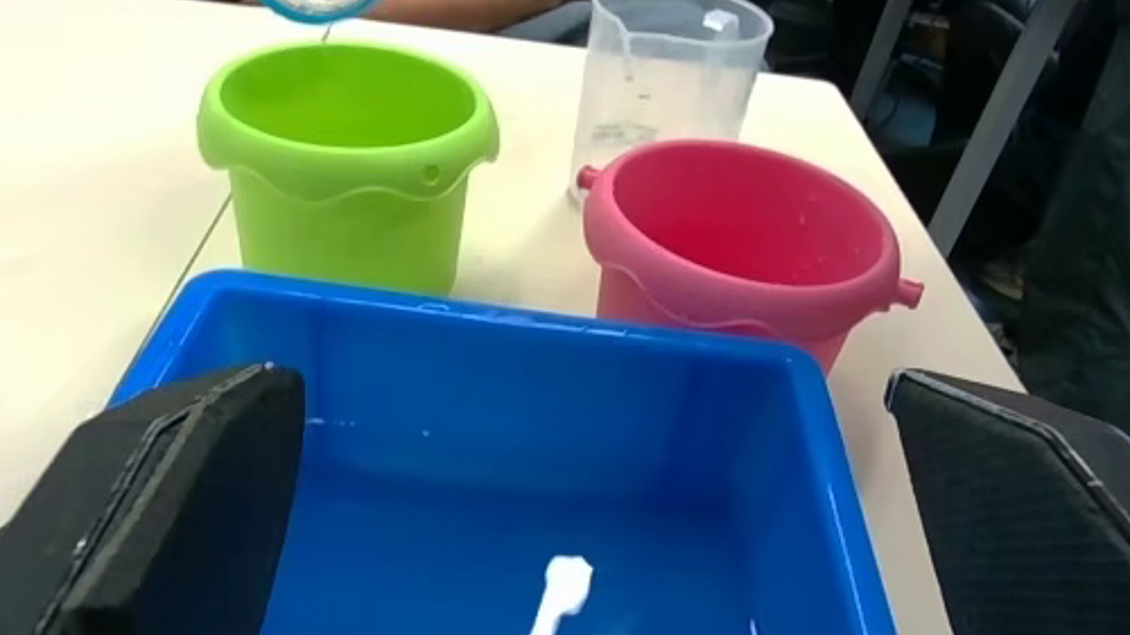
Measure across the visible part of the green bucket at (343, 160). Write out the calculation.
Physical size: about 9.3 cm
Endpoints: (199, 141), (466, 178)
Size in pixels = sqrt((466 - 199)^2 + (178 - 141)^2) = 270 px
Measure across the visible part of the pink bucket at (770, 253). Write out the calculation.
Physical size: about 11.4 cm
Endpoints: (585, 210), (921, 289)
Size in pixels = sqrt((921 - 585)^2 + (289 - 210)^2) = 345 px
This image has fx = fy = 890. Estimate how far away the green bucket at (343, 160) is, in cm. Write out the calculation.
Distance from the camera = focal length * physical size / size in pixels = 890 * 9.3 / 270 = 30.7 cm
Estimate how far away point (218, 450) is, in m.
0.072
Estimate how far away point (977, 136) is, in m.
1.283
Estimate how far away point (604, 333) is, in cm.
25.8
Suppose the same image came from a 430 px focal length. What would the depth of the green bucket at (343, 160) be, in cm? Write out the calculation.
Distance from the camera = focal length * physical size / size in pixels = 430 * 9.3 / 270 = 14.8 cm
